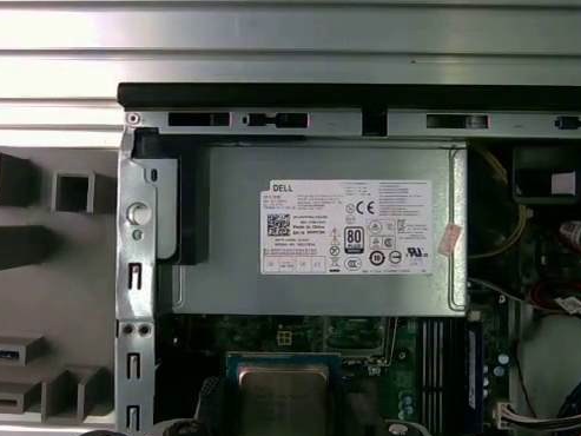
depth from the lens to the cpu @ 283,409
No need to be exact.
15 centimeters
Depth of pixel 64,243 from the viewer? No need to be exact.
35 centimeters
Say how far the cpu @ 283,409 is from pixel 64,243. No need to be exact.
27 centimeters
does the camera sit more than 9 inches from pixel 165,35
Yes
